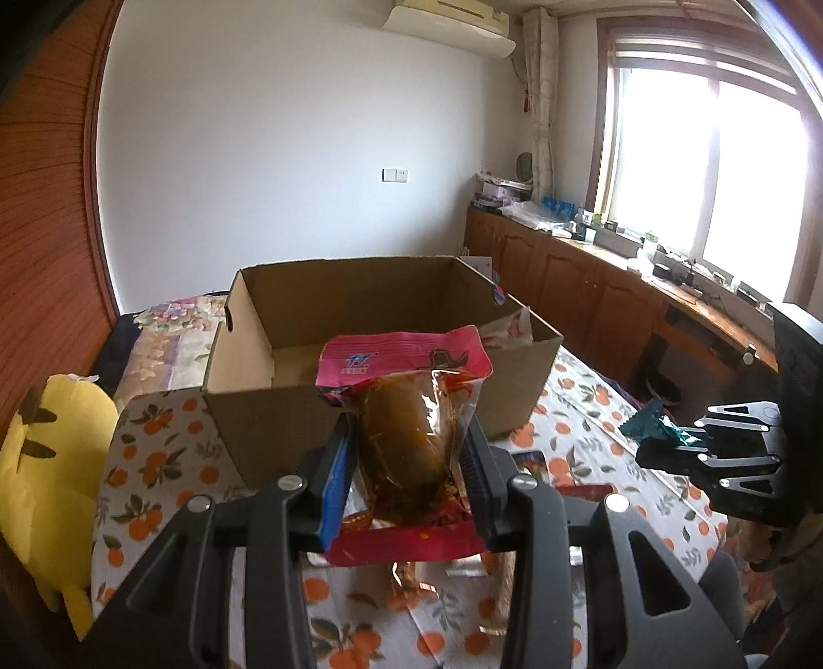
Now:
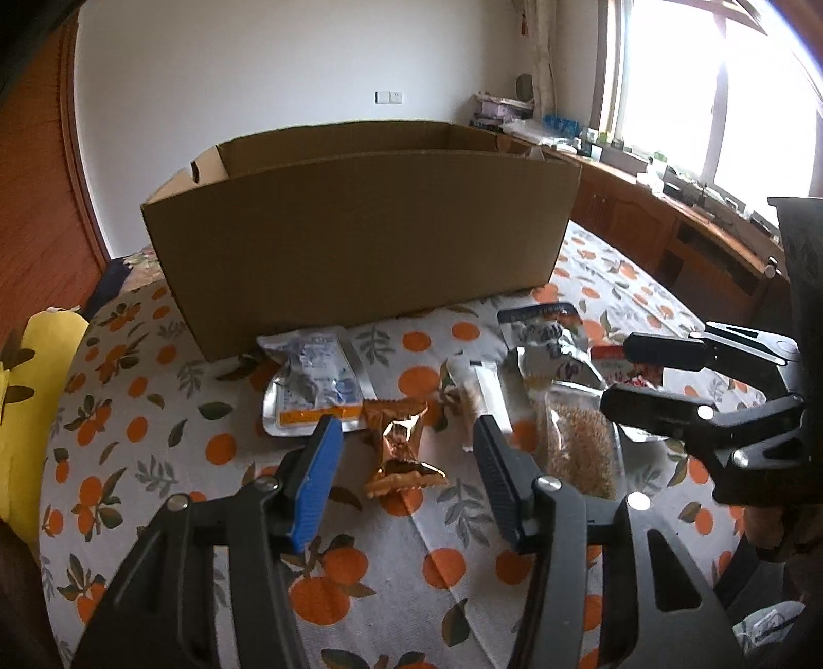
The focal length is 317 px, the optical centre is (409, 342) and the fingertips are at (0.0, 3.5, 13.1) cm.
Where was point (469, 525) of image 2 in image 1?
[448, 618]
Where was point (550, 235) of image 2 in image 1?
[530, 394]
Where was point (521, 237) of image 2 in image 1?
[505, 401]
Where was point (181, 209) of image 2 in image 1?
[240, 403]
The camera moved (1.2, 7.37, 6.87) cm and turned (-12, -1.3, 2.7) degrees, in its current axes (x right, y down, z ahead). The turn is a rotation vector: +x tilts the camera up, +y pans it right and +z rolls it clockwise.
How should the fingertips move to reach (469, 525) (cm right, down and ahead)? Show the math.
Same point in image 1: (448, 618)
Lens distortion: too large to triangulate
Estimated depth ≈ 13.3 cm
Right of the camera ≈ 2.9 cm
Down from the camera ≈ 8.9 cm
Offset = (right, down, depth) - fingertips = (2.9, 8.9, 13.3) - (0.0, 3.5, 13.1) = (2.9, 5.4, 0.2) cm
Is that point where the fingertips would close? no
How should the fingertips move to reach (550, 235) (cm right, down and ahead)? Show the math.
Same point in image 1: (530, 394)
Lens distortion: too large to triangulate
Estimated depth ≈ 23.7 cm
Right of the camera ≈ 11.8 cm
Down from the camera ≈ -9.0 cm
Offset = (right, down, depth) - fingertips = (11.8, -9.0, 23.7) - (0.0, 3.5, 13.1) = (11.8, -12.5, 10.6) cm
Is that point where the fingertips would close? no
